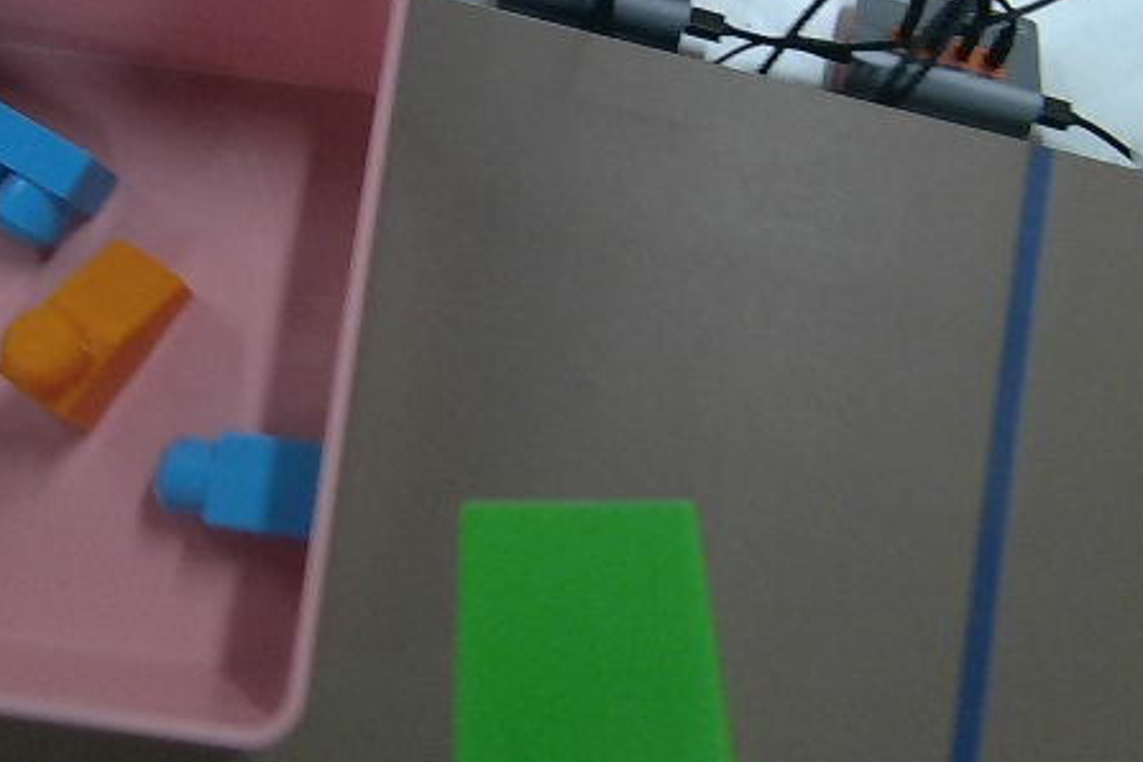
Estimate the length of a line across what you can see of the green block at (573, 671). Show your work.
Physical size ≈ 3.1 cm
Opposite edges: (458, 671), (719, 671)
Size in the image = 719 - 458 = 261 px
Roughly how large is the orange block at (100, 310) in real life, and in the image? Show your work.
Physical size ≈ 6.3 cm
Opposite edges: (35, 397), (143, 254)
Size in the image = √((143 - 35)² + (397 - 254)²) = 179 px
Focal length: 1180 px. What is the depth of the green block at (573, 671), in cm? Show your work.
Distance = focal length × physical size / size in the image = 1180 × 3.1 / 261 = 14.0 cm
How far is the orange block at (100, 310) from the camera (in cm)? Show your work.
Distance = focal length × physical size / size in the image = 1180 × 6.3 / 179 = 41.5 cm
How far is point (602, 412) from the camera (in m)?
0.444
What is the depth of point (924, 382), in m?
0.453
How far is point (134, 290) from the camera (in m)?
0.425
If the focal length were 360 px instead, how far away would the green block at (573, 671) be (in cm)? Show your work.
Distance = focal length × physical size / size in the image = 360 × 3.1 / 261 = 4.3 cm
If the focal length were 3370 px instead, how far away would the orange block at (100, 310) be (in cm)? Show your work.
Distance = focal length × physical size / size in the image = 3370 × 6.3 / 179 = 118.6 cm
